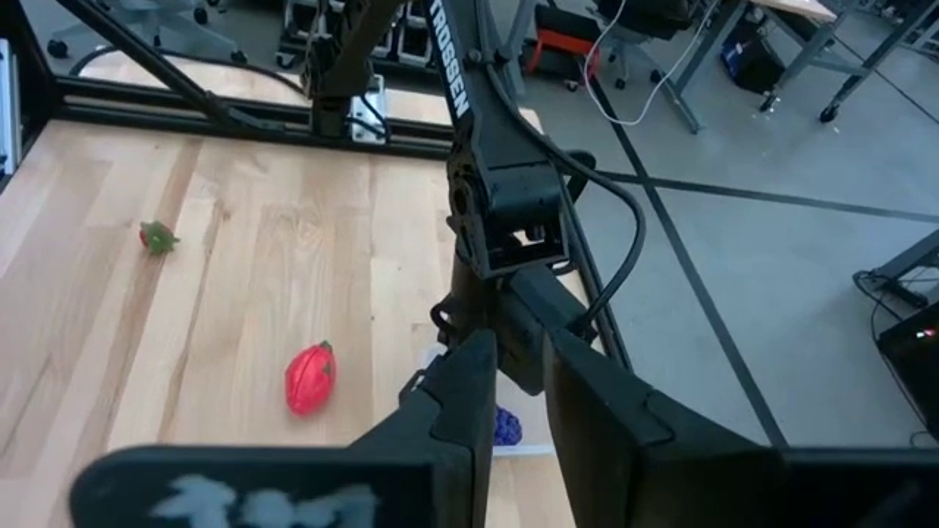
In the image from the wrist camera, what shift lines the gripper up on the red tomato seen at x=311, y=371 (cm)?
Left 16.9cm; down 20.5cm.
After a 20cm push forward along its pointing axis, is the end effector still shy of the red tomato seen at x=311, y=371? (Y/N)
Y.
